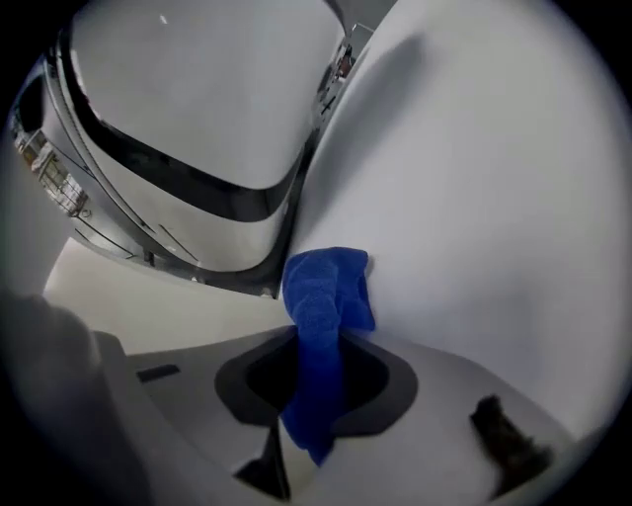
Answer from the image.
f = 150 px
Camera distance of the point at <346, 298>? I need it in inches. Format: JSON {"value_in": 4.5}
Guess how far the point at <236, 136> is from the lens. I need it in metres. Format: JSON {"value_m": 0.146}
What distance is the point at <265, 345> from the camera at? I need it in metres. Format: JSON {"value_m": 0.070}
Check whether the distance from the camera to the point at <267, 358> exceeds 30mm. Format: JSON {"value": true}
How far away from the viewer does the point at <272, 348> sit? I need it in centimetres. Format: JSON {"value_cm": 6.9}
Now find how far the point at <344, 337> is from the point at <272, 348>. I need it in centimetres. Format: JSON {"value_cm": 4.3}
